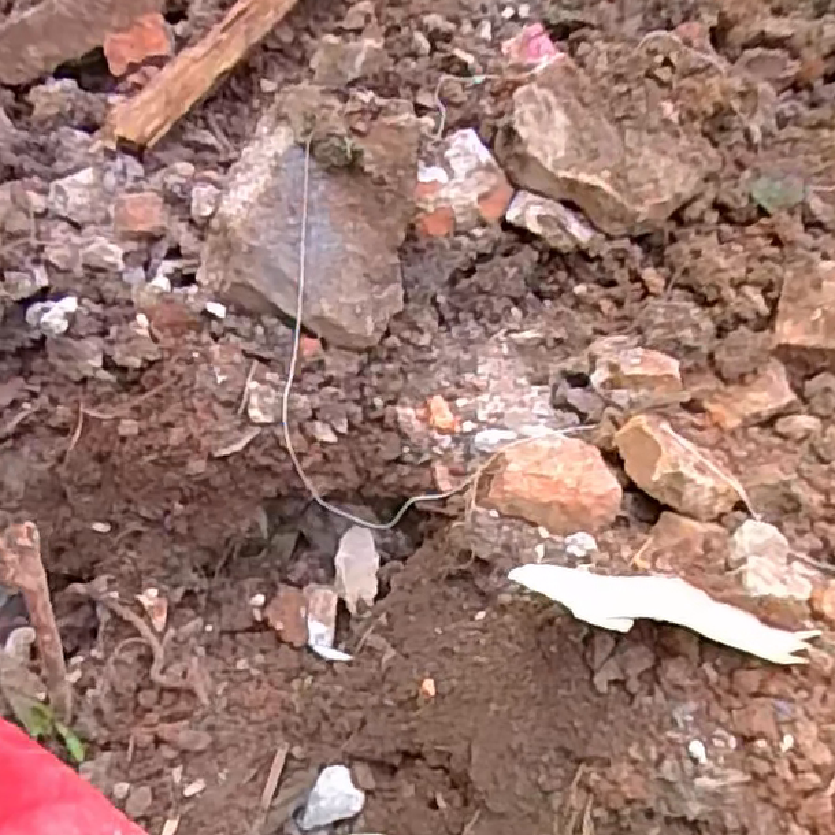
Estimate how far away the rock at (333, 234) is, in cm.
94.3
